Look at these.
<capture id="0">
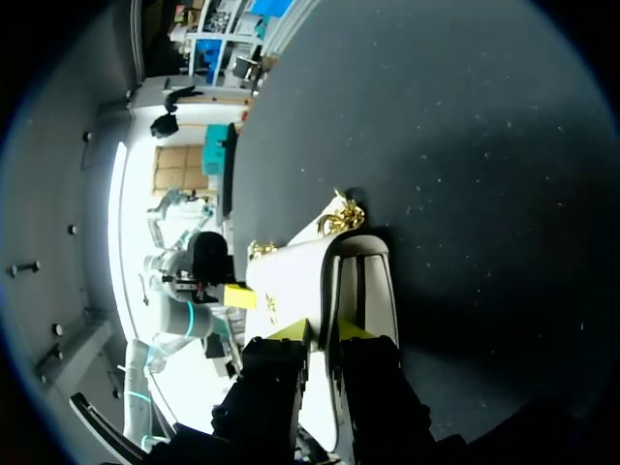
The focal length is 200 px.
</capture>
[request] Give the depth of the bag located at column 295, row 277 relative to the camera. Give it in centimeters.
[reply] Approximately 12.4 centimetres.
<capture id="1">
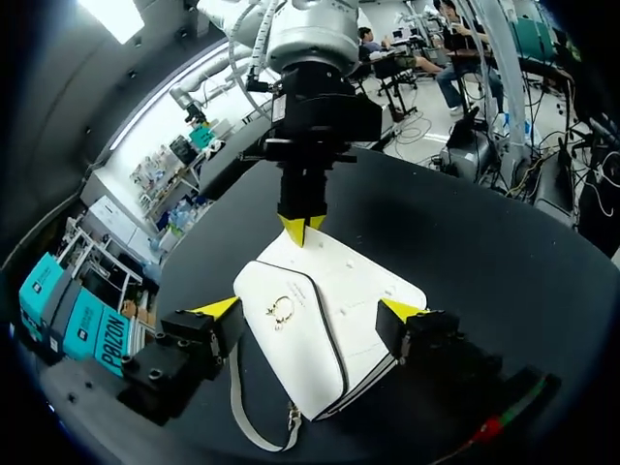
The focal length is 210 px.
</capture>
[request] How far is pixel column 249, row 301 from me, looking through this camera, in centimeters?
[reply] Its depth is about 21.8 centimetres.
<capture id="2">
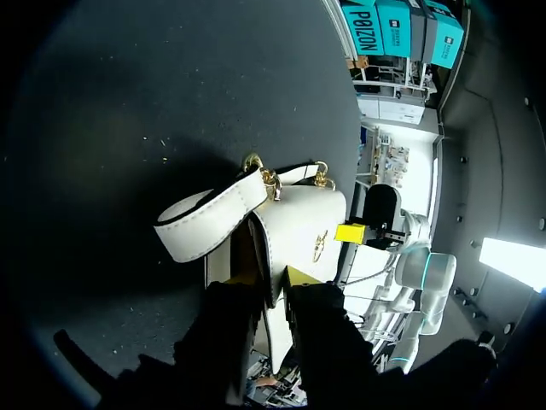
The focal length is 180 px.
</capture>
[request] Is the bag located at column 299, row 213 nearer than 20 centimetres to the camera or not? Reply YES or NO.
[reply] YES.
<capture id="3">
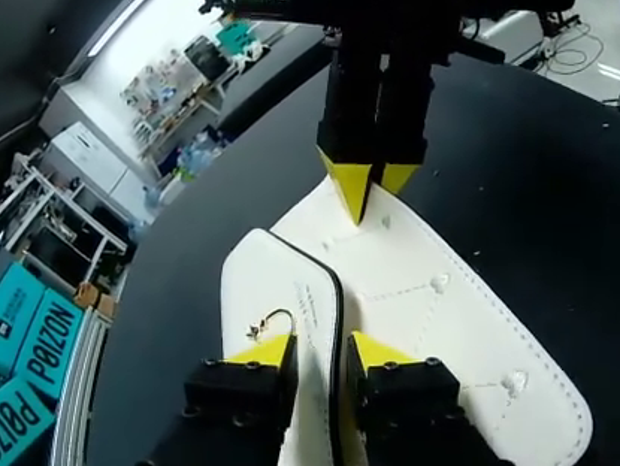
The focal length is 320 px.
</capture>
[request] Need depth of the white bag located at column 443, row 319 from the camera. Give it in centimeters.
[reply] Depth: 10.3 centimetres.
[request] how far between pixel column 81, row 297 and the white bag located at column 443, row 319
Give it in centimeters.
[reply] Close to 115.1 centimetres.
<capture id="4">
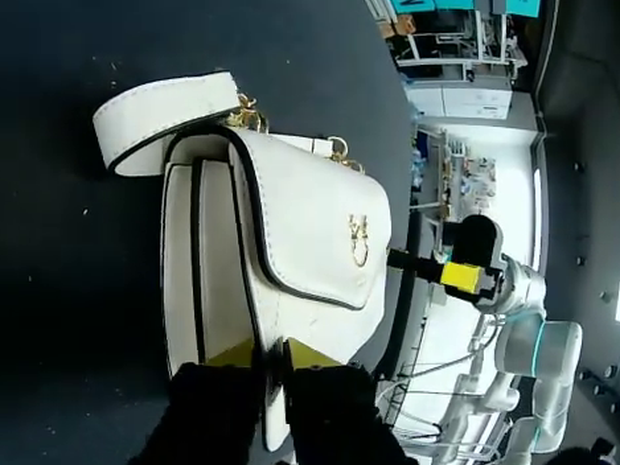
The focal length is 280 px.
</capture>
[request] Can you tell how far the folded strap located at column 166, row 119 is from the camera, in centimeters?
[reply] The folded strap located at column 166, row 119 sits about 7.7 centimetres away.
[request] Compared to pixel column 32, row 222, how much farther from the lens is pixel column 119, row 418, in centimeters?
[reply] 2.7 centimetres behind.
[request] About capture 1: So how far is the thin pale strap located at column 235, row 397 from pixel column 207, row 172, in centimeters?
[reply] Close to 139.2 centimetres.
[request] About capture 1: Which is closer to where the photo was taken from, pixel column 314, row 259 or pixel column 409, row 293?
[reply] Pixel column 409, row 293 is the nearer one.
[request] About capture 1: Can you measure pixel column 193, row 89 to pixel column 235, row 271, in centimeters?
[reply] The distance is about 119.1 centimetres.
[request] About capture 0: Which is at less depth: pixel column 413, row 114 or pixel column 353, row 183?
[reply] That's pixel column 413, row 114.
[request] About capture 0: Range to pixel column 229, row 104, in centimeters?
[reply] Approximately 254.9 centimetres.
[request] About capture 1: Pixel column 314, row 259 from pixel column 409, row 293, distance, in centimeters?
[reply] Estimated: 10.6 centimetres.
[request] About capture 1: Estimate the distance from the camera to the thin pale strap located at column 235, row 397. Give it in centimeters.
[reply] Somewhere near 18.7 centimetres.
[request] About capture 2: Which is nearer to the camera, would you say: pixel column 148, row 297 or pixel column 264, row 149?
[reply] The nearer one is pixel column 148, row 297.
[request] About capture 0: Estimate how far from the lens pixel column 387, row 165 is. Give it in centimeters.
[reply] It's 11.1 centimetres away.
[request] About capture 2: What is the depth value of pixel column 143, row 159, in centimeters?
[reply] Somewhere near 6.4 centimetres.
